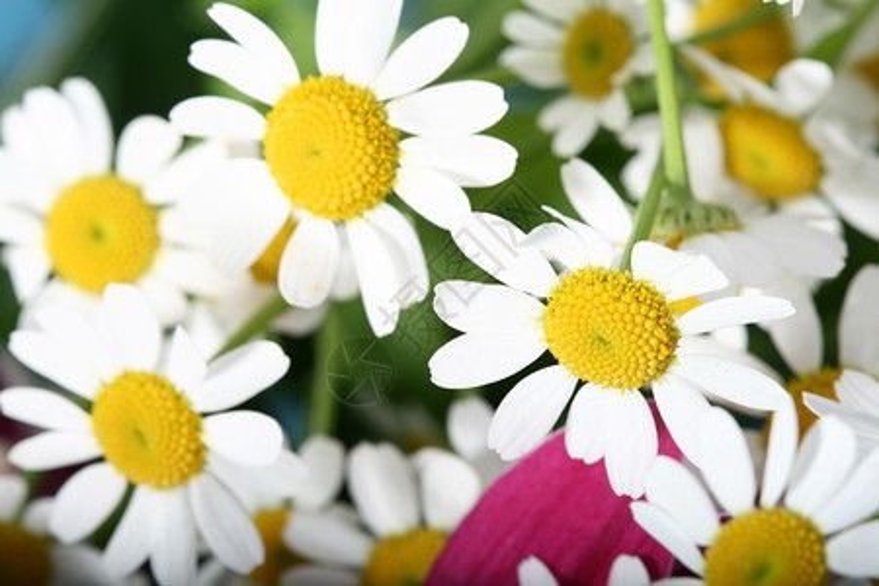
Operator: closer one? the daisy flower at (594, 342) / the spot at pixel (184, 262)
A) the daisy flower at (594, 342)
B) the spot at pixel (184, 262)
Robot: A
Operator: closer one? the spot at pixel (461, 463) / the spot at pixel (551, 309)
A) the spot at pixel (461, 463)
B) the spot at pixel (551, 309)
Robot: B
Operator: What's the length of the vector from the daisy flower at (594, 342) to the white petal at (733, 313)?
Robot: 0.9 cm
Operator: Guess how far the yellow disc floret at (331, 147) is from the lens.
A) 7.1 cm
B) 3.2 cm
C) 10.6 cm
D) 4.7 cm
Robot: C
